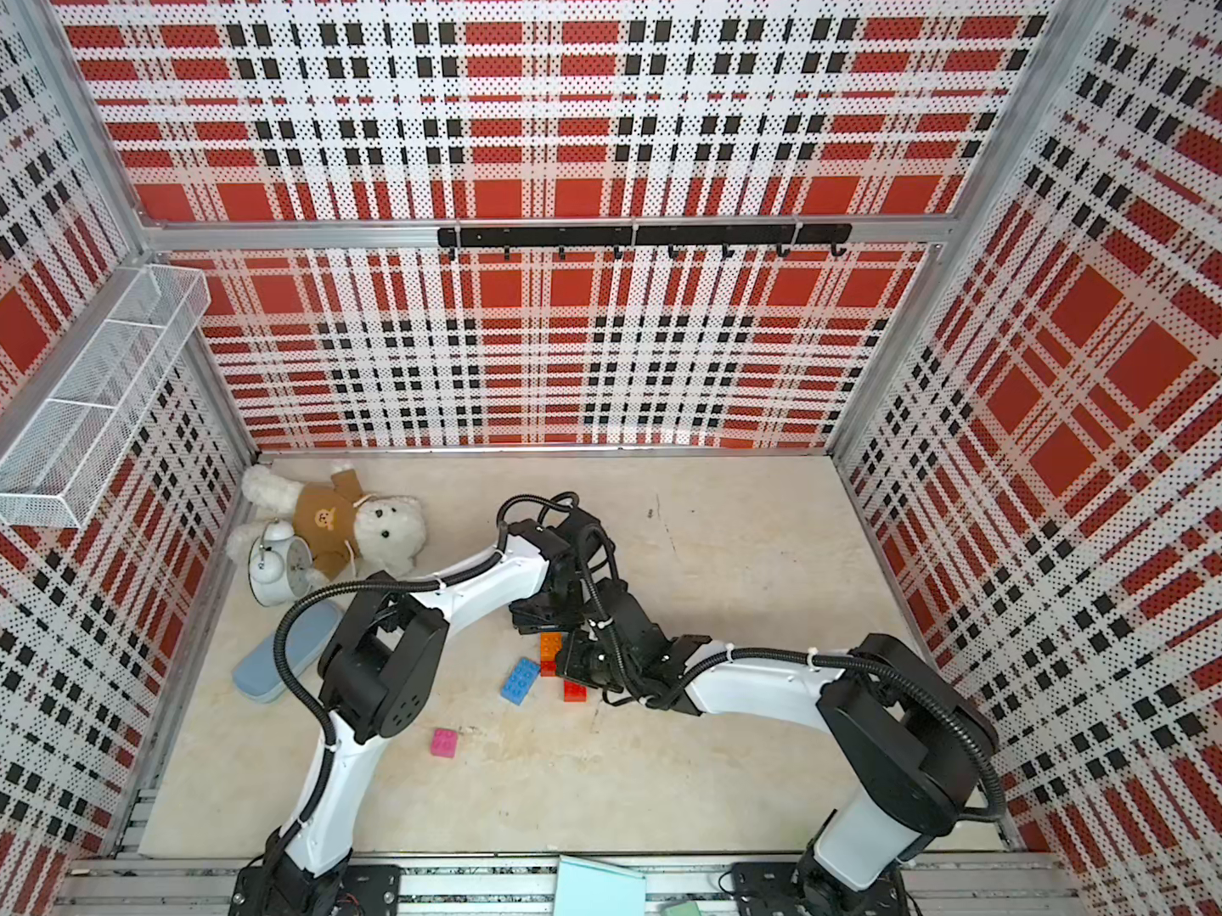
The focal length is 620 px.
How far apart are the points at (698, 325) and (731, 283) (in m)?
0.088
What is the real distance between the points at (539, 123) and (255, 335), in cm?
58.0
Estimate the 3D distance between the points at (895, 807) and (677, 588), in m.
0.563
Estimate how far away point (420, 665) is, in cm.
53.5
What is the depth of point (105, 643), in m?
0.851
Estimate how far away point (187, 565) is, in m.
1.058
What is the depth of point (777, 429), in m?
1.245
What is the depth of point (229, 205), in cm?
89.4
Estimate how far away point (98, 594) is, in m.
0.836
